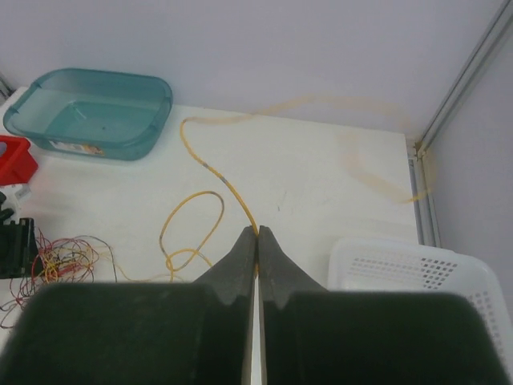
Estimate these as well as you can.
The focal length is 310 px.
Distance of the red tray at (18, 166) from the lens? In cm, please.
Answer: I'd estimate 67 cm.
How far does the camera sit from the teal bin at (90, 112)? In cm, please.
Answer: Around 85 cm.
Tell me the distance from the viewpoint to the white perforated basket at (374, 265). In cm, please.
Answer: It's roughly 55 cm from the lens.
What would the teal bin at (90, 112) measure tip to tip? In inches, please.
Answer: 15 in, roughly.
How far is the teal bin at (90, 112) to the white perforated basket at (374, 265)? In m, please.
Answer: roughly 0.81 m
